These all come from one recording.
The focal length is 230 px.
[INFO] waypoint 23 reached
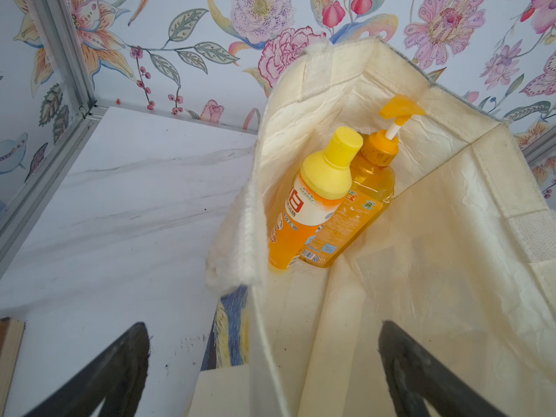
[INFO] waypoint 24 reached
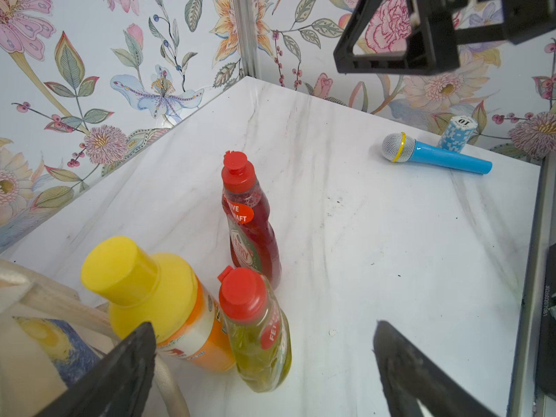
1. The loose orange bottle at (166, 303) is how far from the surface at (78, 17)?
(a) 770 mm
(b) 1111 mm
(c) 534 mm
(c)
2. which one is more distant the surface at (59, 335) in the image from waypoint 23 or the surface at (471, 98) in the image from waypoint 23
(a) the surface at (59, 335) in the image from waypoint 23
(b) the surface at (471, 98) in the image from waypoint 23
(b)
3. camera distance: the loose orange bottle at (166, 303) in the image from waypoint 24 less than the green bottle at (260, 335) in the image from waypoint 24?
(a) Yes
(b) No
(a)
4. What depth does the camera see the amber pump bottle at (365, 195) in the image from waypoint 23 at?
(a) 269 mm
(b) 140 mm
(a)
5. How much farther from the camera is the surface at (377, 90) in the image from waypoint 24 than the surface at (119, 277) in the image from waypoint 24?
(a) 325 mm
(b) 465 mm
(b)
